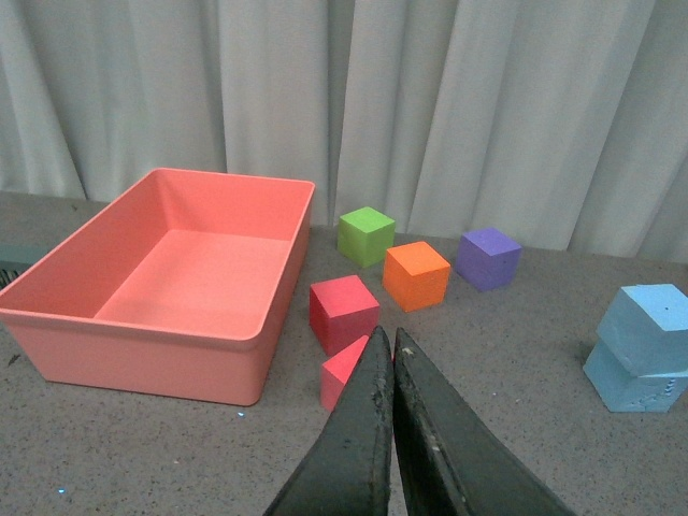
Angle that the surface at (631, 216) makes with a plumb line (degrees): 1
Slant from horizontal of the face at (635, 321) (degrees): 89
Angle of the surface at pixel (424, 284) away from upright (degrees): 2
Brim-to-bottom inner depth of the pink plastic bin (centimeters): 10.0
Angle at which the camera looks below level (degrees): 32
